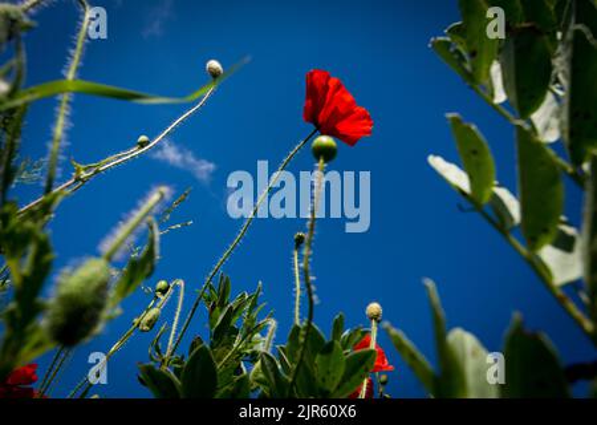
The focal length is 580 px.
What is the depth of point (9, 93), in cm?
16.4
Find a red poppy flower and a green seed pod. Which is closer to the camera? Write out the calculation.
Red poppy flower: pixel (334, 109), depth ≈ 39.5 cm
Green seed pod: pixel (78, 303), depth ≈ 15.7 cm
Compare the depths: 15.7 < 39.5
Closer to the camera: green seed pod
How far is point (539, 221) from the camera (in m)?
0.16
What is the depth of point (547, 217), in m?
0.16
